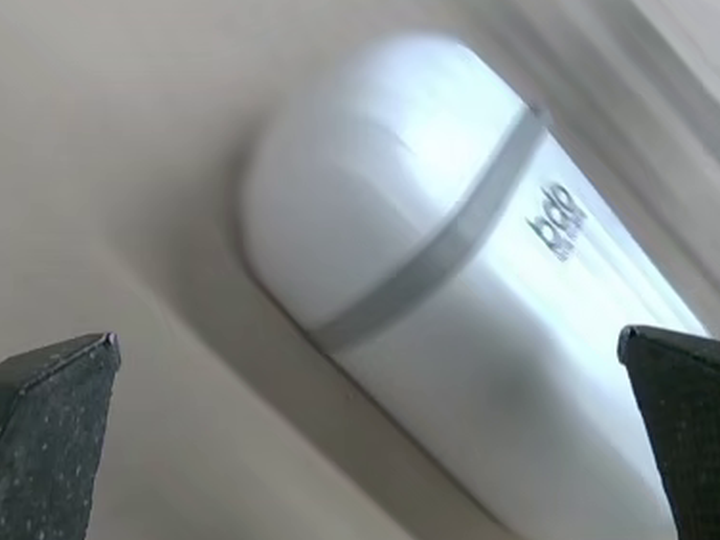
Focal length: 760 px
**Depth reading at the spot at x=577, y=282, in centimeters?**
13.0

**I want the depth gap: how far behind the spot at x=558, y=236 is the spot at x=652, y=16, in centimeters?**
26.5

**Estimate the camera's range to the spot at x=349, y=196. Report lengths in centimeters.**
11.9

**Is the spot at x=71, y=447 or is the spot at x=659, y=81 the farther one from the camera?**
spot at x=659, y=81

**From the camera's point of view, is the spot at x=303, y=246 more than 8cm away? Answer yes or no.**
yes

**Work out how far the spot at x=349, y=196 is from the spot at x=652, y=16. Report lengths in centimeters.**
33.9

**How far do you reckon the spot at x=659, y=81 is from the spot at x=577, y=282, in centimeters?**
26.1

